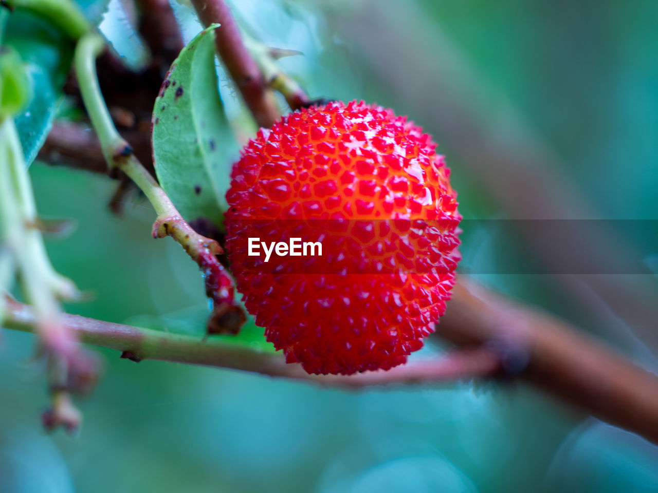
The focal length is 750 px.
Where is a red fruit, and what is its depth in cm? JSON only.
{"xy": [356, 231], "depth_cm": 5.6}
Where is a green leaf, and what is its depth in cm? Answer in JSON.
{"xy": [193, 133], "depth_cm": 6.5}
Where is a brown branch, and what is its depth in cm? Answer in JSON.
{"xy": [254, 359], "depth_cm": 7.1}
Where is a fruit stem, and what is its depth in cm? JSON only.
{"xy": [156, 193], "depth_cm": 5.8}
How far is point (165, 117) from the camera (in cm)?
6.1
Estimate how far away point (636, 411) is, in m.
0.088
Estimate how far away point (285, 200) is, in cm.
5.7
